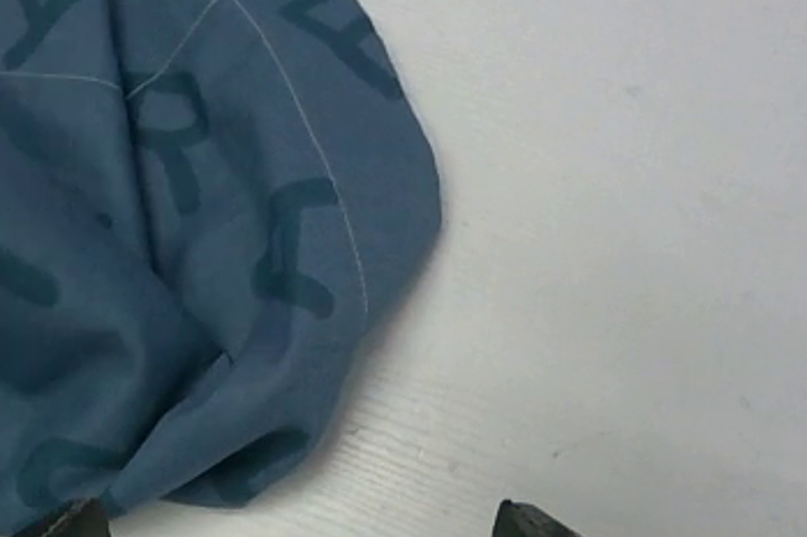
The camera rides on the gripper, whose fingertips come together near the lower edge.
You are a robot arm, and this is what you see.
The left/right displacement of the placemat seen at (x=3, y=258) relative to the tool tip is 88 millimetres to the left.
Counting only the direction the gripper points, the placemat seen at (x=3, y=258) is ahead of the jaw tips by 127 millimetres.
